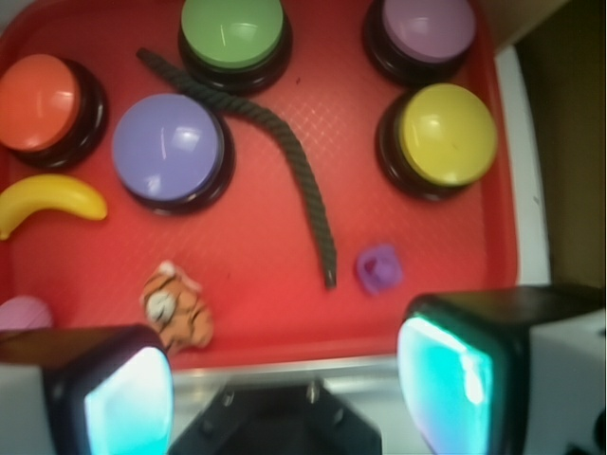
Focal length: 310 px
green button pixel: column 234, row 32
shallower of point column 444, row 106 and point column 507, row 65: point column 444, row 106
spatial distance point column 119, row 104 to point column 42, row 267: 14.4 cm
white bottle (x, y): can't see any white bottle
